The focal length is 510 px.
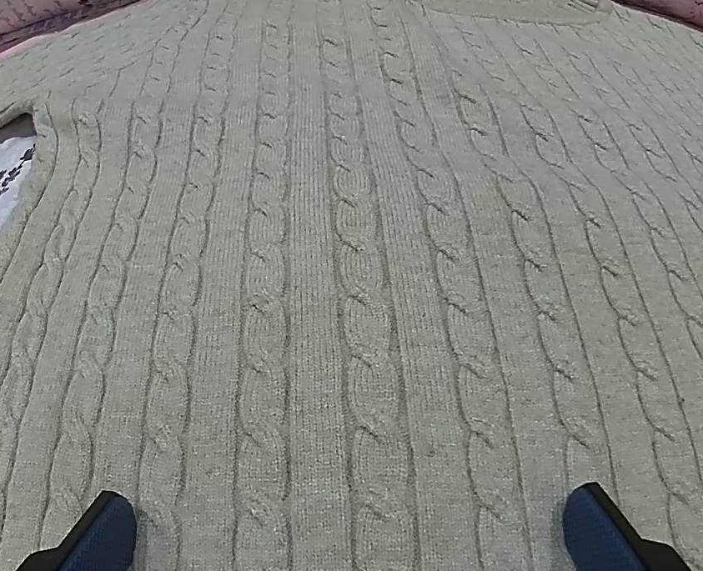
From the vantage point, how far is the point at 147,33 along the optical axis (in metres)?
0.27

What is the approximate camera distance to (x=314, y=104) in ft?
0.66

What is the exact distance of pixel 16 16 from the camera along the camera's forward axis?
1.008 feet

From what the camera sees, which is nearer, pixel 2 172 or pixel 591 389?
pixel 591 389

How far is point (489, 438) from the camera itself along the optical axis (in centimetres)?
11.4

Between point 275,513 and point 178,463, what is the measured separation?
0.088 ft

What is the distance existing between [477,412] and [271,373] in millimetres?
52

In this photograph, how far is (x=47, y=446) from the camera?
11.2 centimetres

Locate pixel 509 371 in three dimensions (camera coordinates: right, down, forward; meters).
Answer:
(0.040, 0.021, 0.126)

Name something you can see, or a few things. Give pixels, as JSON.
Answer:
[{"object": "beige cable-knit sweater", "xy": [352, 272]}]

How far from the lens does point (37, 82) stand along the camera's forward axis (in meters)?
0.25

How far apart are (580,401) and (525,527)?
3.7 cm

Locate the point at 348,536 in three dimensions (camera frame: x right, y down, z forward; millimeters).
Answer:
(-1, 53, 101)

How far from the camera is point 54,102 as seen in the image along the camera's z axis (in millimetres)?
210

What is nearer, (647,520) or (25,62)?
(647,520)

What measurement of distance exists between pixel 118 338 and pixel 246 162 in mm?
78

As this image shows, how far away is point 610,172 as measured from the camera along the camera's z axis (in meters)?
0.18

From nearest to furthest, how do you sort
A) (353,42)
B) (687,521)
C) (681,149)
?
1. (687,521)
2. (681,149)
3. (353,42)
